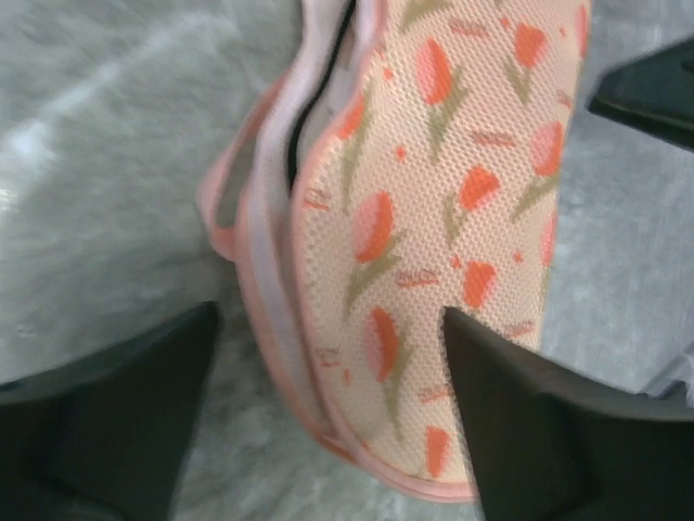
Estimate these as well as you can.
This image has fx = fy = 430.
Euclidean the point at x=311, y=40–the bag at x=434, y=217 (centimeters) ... 9
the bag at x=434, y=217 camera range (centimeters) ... 19
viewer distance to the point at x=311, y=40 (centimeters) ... 18
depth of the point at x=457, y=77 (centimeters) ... 19
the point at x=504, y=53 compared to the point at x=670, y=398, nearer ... point at x=504, y=53
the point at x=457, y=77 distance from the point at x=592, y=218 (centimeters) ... 24
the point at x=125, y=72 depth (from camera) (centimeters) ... 15
